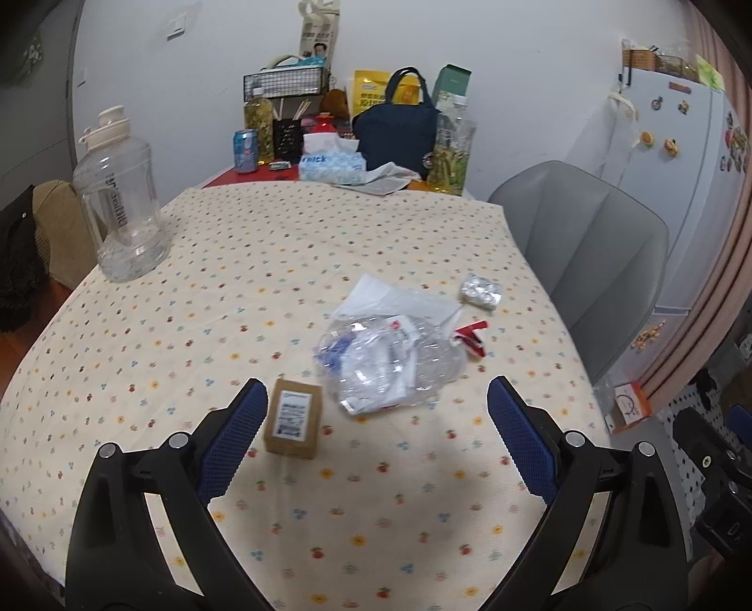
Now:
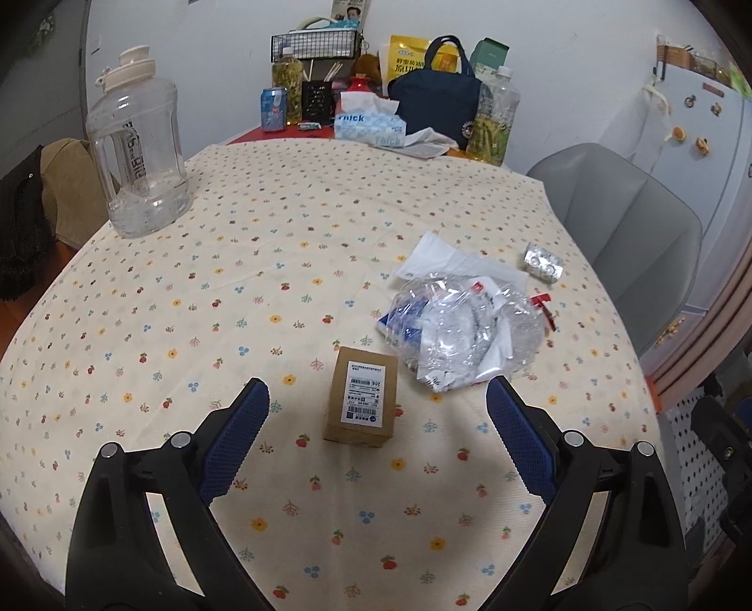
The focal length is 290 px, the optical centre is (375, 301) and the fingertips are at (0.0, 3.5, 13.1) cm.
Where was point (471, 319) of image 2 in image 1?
[388, 353]
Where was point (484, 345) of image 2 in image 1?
[395, 376]
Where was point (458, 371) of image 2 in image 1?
[372, 397]
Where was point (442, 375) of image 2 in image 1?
[357, 401]
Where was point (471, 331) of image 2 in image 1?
[387, 363]
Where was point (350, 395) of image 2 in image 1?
[281, 416]
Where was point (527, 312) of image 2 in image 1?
[436, 346]
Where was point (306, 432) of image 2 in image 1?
[255, 446]
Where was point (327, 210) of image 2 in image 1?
[285, 255]
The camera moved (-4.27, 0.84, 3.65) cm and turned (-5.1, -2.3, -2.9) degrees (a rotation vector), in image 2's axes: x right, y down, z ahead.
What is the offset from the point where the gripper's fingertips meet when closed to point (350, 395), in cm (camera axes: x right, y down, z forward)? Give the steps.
In image 1: (281, 416)
Lens distortion: too large to triangulate
Estimated depth ~ 13.3 cm
Right of the camera ~ -1.2 cm
Down from the camera ~ 4.5 cm
Offset = (right, down, depth) - fingertips = (-1.2, 4.5, 13.3) - (0.0, 3.5, 13.1) = (-1.2, 1.0, 0.2) cm
Would closing now pinch that exact spot? maybe
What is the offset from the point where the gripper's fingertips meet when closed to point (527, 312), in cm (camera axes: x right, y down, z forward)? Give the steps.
In image 1: (436, 346)
Lens distortion: too large to triangulate
Estimated depth ~ 16.8 cm
Right of the camera ~ 9.8 cm
Down from the camera ~ 0.7 cm
Offset = (right, down, depth) - fingertips = (9.8, 0.7, 16.8) - (0.0, 3.5, 13.1) = (9.8, -2.8, 3.7) cm
Would closing now pinch that exact spot? no
